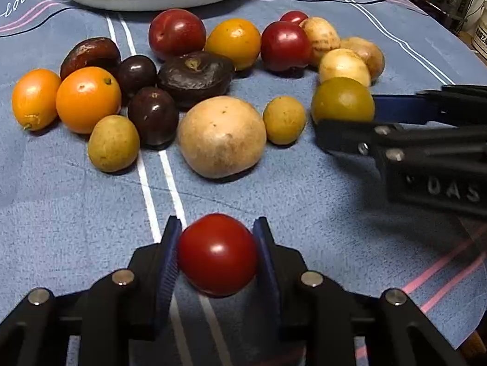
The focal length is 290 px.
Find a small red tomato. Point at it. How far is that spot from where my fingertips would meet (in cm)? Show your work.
Where the fingertips would meet: pixel (214, 226), depth ≈ 13.1 cm
Small red tomato: pixel (216, 254), depth ≈ 9.5 cm
Ahead = object depth - fingertip depth = 9.5 - 13.1 = -3.6 cm
Right of the fingertips ≈ 0.1 cm
Down from the fingertips ≈ 0.1 cm
Straight-line distance = sqrt(ahead^2 + right^2 + down^2) = sqrt((-3.6)^2 + 0.1^2 + 0.1^2) = 3.6 cm
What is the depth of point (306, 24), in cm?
19.8
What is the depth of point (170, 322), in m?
0.09
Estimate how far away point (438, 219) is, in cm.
12.8
